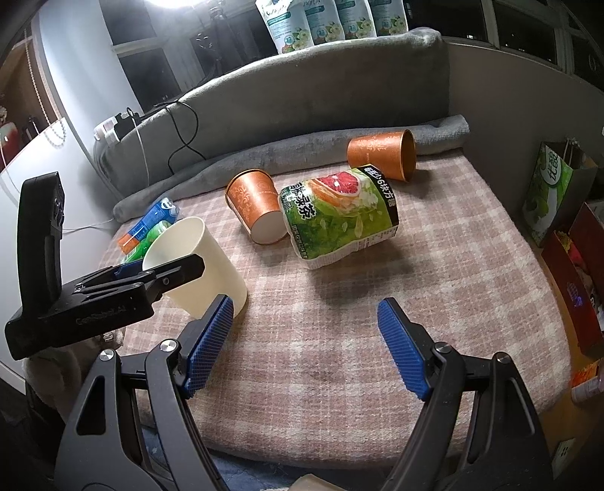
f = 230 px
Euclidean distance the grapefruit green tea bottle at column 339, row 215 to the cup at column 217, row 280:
5 in
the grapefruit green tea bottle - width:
4 in
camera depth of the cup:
7 in
